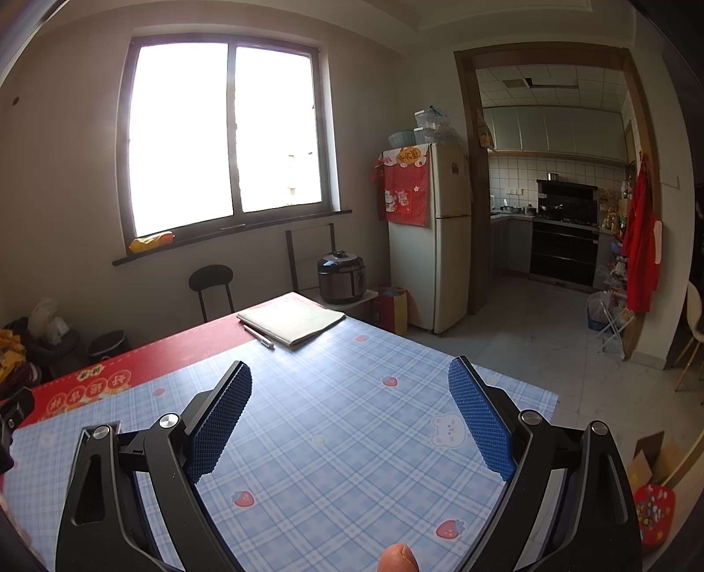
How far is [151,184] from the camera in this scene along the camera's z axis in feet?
3.711

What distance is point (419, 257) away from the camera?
6.073 ft

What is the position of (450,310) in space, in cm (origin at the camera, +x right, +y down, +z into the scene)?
(77.9, 13.3, 195.1)

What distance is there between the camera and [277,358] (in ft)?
1.740

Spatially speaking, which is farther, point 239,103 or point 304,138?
point 304,138

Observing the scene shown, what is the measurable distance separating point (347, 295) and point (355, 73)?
1786mm

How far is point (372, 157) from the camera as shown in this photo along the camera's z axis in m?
1.954

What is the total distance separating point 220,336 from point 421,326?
164.0cm

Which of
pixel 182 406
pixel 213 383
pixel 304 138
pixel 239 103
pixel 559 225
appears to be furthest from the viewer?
pixel 559 225

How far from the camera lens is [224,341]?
0.611 meters

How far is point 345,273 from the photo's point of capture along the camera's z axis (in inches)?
58.07

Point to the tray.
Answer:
[115, 425]

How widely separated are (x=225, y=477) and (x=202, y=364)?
1.020ft

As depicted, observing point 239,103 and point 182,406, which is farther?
point 239,103

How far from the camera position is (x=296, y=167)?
5.732 ft

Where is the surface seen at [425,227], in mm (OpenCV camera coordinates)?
(527, -441, 1747)

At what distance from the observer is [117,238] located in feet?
3.186

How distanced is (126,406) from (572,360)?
7.362ft
